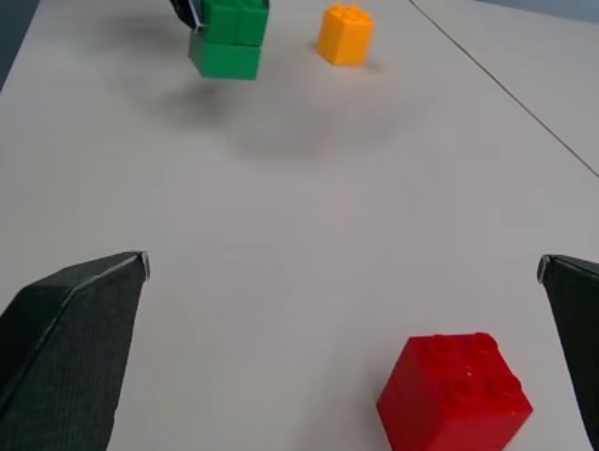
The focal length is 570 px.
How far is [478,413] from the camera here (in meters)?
0.16

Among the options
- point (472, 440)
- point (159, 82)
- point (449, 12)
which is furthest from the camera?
point (449, 12)

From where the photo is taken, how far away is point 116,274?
8.7 centimetres

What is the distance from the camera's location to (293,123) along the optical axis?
361 mm

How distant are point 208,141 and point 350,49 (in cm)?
18.4

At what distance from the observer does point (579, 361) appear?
87 mm

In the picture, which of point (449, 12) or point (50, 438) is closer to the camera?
point (50, 438)

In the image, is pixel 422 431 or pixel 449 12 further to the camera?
pixel 449 12

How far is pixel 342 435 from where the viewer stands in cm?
19.0

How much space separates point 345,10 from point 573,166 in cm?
21.1

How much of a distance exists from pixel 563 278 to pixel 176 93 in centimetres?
30.6

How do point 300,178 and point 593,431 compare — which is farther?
point 300,178

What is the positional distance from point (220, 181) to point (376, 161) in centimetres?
10.3

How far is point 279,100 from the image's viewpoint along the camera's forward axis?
1.256 ft

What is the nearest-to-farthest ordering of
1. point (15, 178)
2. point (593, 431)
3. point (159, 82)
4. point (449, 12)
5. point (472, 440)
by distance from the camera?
point (593, 431) < point (472, 440) < point (15, 178) < point (159, 82) < point (449, 12)

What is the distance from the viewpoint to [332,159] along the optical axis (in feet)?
1.10

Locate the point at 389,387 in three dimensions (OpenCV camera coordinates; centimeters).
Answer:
(3.0, 5.4, 18.9)

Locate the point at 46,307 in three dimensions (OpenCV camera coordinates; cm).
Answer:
(-3.1, 1.0, 6.9)

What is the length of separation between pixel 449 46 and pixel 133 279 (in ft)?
1.78

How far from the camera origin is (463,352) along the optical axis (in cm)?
17.6

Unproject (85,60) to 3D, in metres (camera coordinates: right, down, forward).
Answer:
(-0.138, -0.106, 0.367)

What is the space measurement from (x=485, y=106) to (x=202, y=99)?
239 mm

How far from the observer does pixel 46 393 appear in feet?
0.21
